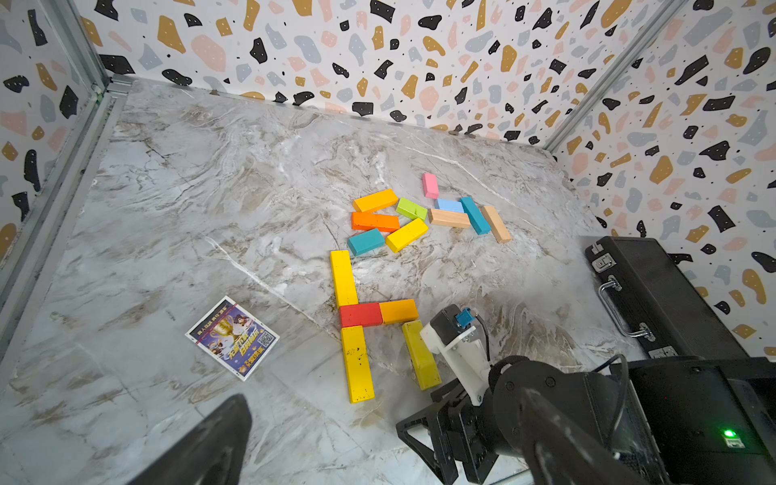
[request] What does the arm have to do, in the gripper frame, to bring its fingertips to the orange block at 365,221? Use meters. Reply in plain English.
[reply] Measured from the fingertips in the tool frame, the orange block at 365,221 lies 0.032 m to the left, 0.086 m down and 0.397 m forward.
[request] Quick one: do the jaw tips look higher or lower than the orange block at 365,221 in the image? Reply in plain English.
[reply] In the image, the jaw tips appear lower than the orange block at 365,221.
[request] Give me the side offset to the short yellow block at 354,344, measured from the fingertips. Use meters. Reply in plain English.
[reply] Measured left/right from the fingertips, the short yellow block at 354,344 sits 0.039 m to the left.
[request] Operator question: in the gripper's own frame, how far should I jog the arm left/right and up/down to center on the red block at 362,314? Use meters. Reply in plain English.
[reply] The in-plane displacement from the gripper axis to the red block at 362,314 amounts to 0.030 m to the left and 0.166 m down.
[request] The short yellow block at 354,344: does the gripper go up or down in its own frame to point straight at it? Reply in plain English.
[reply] For pointing at the short yellow block at 354,344, the required vertical shift in the tool frame is down.
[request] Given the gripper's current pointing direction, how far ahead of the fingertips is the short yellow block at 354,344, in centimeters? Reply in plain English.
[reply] Depth-wise, along the approach, the short yellow block at 354,344 lies in front of the fingers by 21.6 cm.
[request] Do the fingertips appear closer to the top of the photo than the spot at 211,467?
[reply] Yes.
